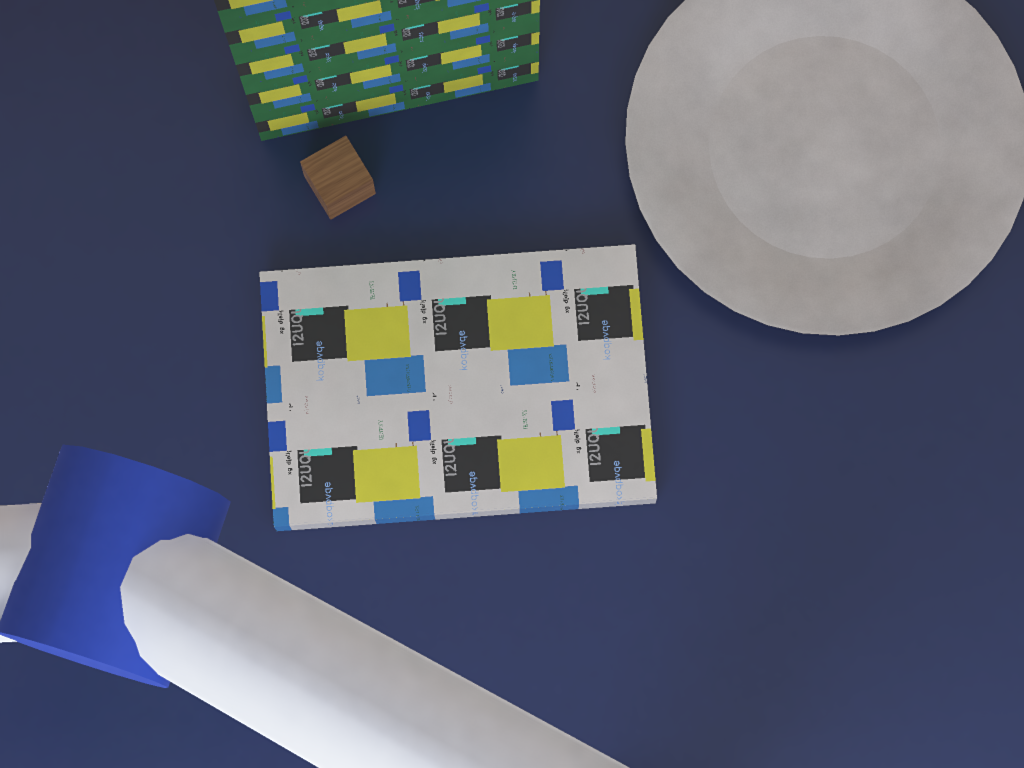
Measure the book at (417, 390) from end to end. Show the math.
True size ≈ 24.4 cm
Edges: (267, 401), (645, 374)
Apparent size = √((645 - 267)² + (401 - 374)²) = 379 px
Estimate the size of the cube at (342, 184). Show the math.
True size ≈ 4.3 cm
Edges: (321, 149), (354, 205)
Apparent size = √((354 - 321)² + (205 - 149)²) = 65 px
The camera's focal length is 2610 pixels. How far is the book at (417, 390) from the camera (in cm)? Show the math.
Distance = focal length · true size / apparent size = 2610 · 24.4 / 379 = 168.0 cm
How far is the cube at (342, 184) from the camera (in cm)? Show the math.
Distance = focal length · true size / apparent size = 2610 · 4.3 / 65 = 172.7 cm
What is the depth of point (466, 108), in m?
1.739
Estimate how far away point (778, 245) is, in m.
1.715
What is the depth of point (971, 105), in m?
1.725
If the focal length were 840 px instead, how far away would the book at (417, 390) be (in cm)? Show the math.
Distance = focal length · true size / apparent size = 840 · 24.4 / 379 = 54.1 cm
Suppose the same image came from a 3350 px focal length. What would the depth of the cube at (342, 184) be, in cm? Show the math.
Distance = focal length · true size / apparent size = 3350 · 4.3 / 65 = 221.6 cm
